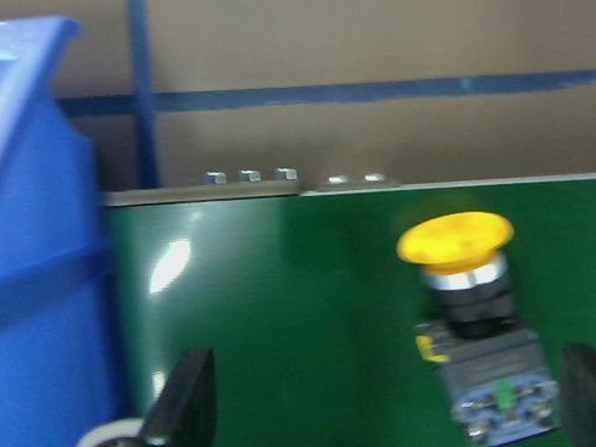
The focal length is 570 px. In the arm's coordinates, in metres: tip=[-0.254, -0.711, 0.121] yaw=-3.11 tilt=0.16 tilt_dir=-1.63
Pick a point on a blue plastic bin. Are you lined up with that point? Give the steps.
Blue plastic bin: pixel (31, 373)
Spot straight below the gripper: (369, 309)
Offset right in the image ≈ -0.121 m
Offset up in the image ≈ -0.014 m
Image right, in the arm's axes = (cos(yaw), sin(yaw)) = (cos(-3.11), sin(-3.11)) = (-1.000, -0.032)
Image up, in the arm's axes = (-sin(yaw), cos(yaw)) = (0.032, -1.000)
Move = offset right × image right + offset up × image up = -0.121 × (-1.000, -0.032) + (-0.014) × (0.032, -1.000) = (0.121, 0.018) m
Target = tip + move = (-0.254, -0.711) + (0.121, 0.018) = (-0.133, -0.693) m
Length of the move = √(0.121² + 0.018²) = 0.122 m
Lined up (within 0.02 m)? 0.122 ≥ 0.02, so no
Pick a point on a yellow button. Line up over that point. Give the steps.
Yellow button: pixel (455, 242)
Spot straight below the gripper: (369, 309)
Offset right in the image ≈ 0.034 m
Offset up in the image ≈ 0.026 m
Image right, in the arm's axes = (cos(yaw), sin(yaw)) = (cos(-3.11), sin(-3.11)) = (-1.000, -0.032)
Image up, in the arm's axes = (-sin(yaw), cos(yaw)) = (0.032, -1.000)
Move = offset right × image right + offset up × image up = 0.034 × (-1.000, -0.032) + 0.026 × (0.032, -1.000) = (-0.033, -0.027) m
Target = tip + move = (-0.254, -0.711) + (-0.033, -0.027) = (-0.287, -0.738) m
Length of the move = √((-0.033)² + (-0.027)²) = 0.043 m
Lined up before the move (within 0.02 m)? 0.043 ≥ 0.02, so no
